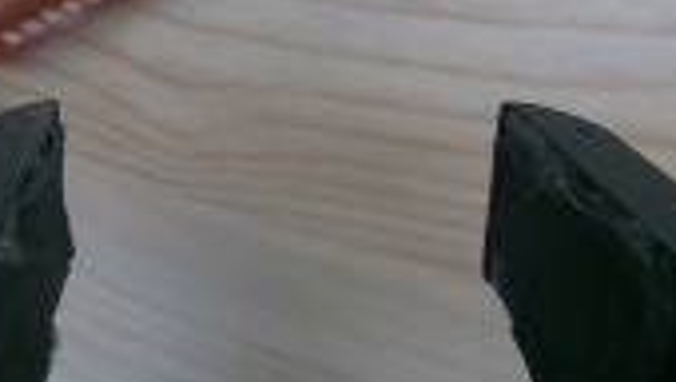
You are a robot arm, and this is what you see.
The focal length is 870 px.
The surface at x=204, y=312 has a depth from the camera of 16 centimeters.
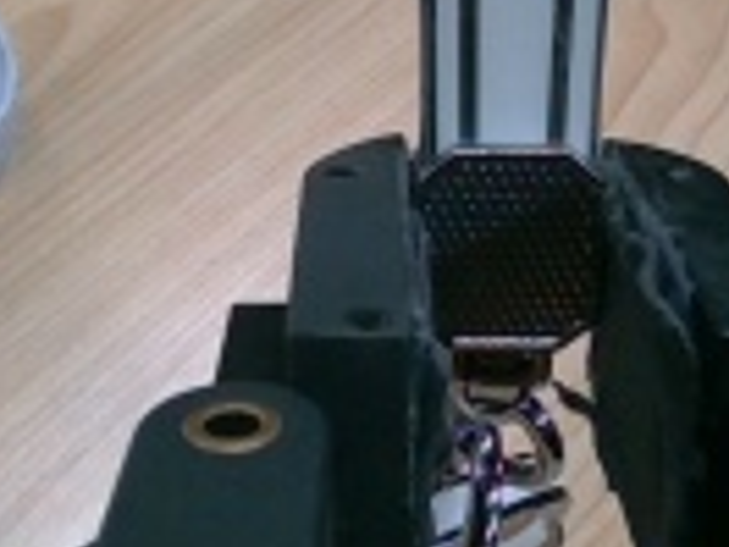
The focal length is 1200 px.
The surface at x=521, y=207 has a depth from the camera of 10 centimeters.
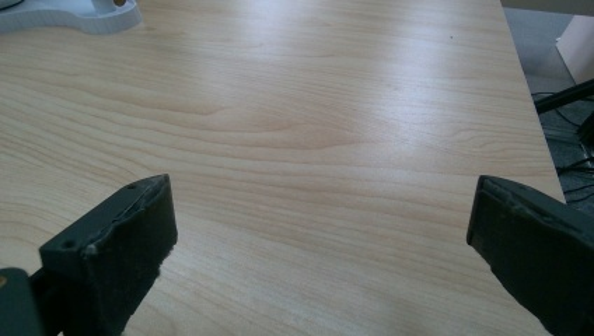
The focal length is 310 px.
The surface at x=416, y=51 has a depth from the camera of 27 centimeters.
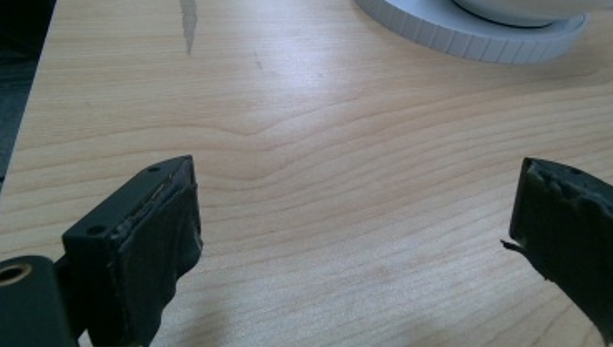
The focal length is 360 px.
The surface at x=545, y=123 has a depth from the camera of 18 centimeters.
